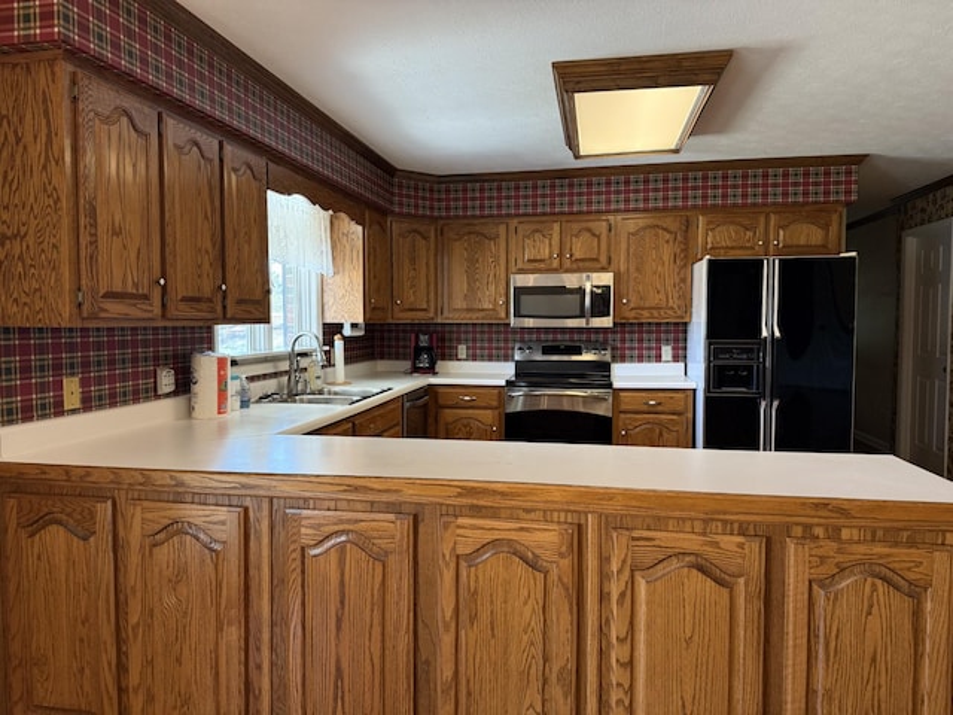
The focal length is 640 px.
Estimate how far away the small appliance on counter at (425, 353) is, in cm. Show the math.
Edge pixels: (425, 332), (423, 374)
Actual size ≈ 31.9 cm
Size in the image = √((425 - 423)² + (374 - 332)²) = 42 px
Distance = focal length · actual size / size in the image = 640 · 31.9 / 42 = 486.1 cm
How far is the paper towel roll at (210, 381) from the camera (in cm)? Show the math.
Edge pixels: (210, 352), (209, 418)
Actual size ≈ 26.9 cm
Size in the image = √((210 - 209)² + (418 - 352)²) = 66 px
Distance = focal length · actual size / size in the image = 640 · 26.9 / 66 = 260.8 cm
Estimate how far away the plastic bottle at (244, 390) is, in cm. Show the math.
Edge pixels: (242, 375), (245, 409)
Actual size ≈ 15.4 cm
Size in the image = √((245 - 242)² + (409 - 375)²) = 34 px
Distance = focal length · actual size / size in the image = 640 · 15.4 / 34 = 289.9 cm
